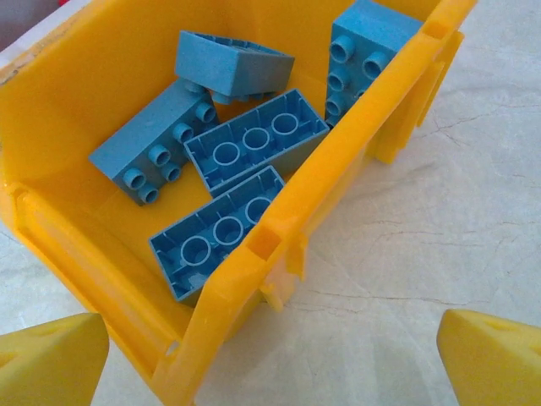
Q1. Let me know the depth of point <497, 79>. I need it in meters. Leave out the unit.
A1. 0.190

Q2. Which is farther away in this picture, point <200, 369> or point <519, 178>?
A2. point <519, 178>

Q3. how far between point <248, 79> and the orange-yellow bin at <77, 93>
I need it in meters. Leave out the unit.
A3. 0.073

